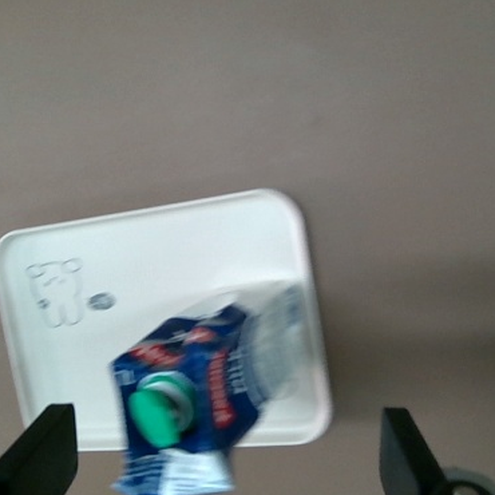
distance gripper fingertips→the green cap at (162,403) (inches)?
4.2 inches
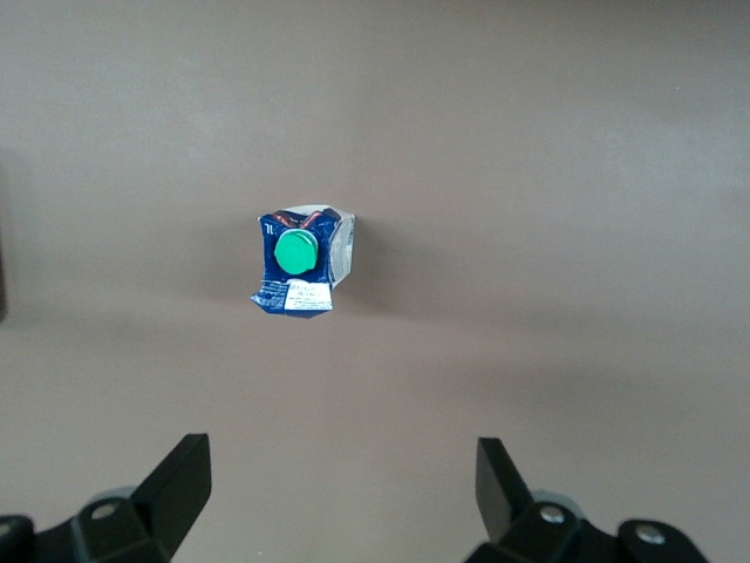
distance gripper fingertips→the green cap at (295,252) (inches)?
7.8 inches
